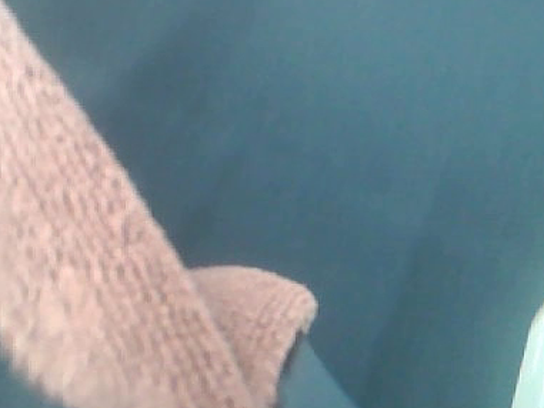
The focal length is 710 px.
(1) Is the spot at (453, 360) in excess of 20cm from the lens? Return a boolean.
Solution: True
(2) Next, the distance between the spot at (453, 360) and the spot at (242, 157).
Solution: 22.4cm
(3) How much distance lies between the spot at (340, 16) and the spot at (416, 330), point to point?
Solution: 32.0cm
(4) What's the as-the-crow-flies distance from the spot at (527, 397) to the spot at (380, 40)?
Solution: 34.9cm
